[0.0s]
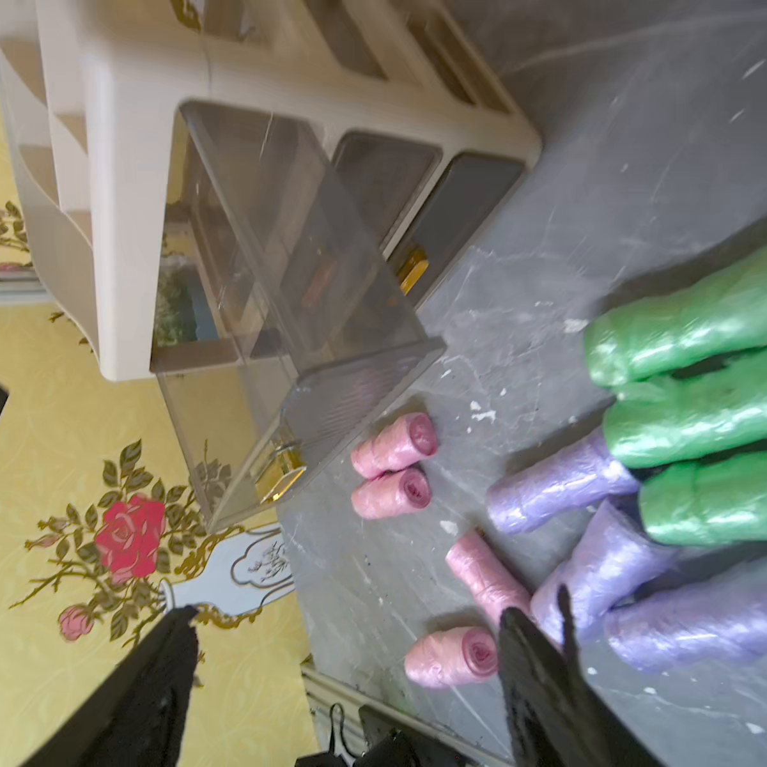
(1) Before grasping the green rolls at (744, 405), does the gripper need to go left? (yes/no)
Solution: No.
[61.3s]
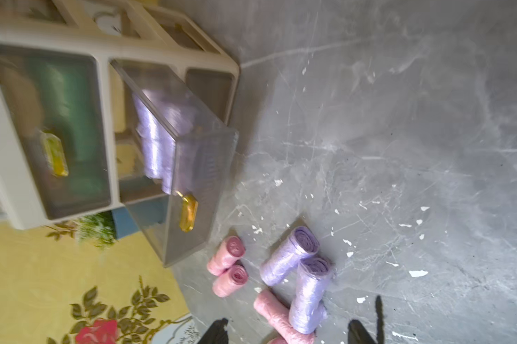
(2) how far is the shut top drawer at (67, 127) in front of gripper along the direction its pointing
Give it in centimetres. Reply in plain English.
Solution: 17.5 cm from the fingertips.
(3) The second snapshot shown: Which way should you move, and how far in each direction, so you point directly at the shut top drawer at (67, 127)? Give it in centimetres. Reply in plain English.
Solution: Go 21.5 cm to the left and 4.4 cm up.
